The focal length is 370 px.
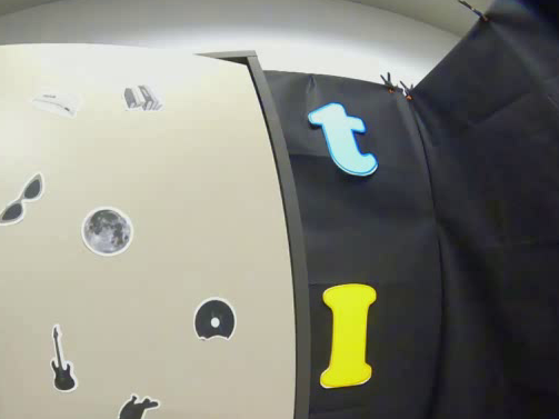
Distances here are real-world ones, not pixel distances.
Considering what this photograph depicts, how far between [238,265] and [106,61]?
12.54 inches

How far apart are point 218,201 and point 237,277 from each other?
0.092m

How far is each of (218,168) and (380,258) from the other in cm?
69.9

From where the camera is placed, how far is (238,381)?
32.2 centimetres

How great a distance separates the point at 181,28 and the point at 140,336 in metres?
1.475

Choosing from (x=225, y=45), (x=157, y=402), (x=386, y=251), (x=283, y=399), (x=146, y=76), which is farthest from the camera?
(x=225, y=45)

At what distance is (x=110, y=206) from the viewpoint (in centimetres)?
32.0

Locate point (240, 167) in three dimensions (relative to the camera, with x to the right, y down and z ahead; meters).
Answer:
(-0.041, -0.054, 0.403)

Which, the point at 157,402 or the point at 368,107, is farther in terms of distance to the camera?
the point at 368,107

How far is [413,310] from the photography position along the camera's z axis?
0.956m

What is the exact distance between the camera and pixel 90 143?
1.084 feet

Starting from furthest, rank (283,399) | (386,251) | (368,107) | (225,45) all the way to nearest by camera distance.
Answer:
(225,45) → (368,107) → (386,251) → (283,399)

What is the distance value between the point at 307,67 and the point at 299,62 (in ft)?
0.114

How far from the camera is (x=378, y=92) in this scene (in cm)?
117.9

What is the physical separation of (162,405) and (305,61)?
1.299m

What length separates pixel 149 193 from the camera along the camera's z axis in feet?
1.127

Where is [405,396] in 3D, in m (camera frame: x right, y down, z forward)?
(0.428, 0.555, 0.886)

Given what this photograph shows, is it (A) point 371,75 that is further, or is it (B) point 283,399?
(A) point 371,75

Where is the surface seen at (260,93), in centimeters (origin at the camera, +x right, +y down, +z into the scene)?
(-1.2, -17.1, 45.2)

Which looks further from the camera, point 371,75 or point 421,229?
point 371,75

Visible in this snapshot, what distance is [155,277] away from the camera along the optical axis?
31.9 cm

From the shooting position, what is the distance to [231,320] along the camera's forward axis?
1.118 ft

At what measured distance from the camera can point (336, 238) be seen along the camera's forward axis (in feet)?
3.089
